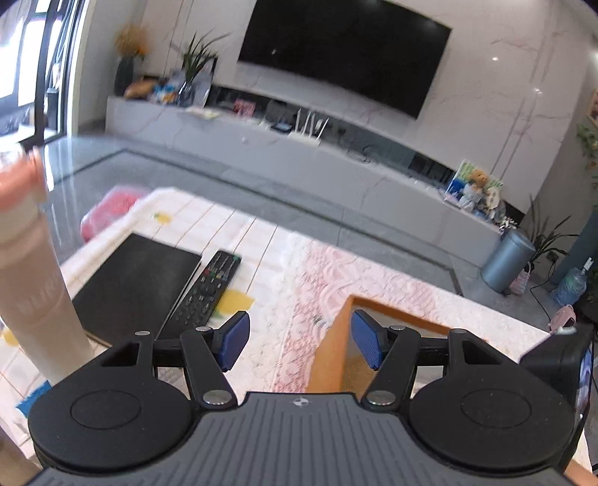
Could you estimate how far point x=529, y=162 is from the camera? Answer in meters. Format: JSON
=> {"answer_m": 1.405}
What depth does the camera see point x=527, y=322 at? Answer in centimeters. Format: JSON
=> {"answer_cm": 130.5}
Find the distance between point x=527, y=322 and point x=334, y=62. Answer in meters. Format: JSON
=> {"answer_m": 2.001}
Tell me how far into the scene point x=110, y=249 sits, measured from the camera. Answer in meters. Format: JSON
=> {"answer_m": 0.362}
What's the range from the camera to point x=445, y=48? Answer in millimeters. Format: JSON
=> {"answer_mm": 1121}
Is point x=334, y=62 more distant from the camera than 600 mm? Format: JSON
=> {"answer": true}
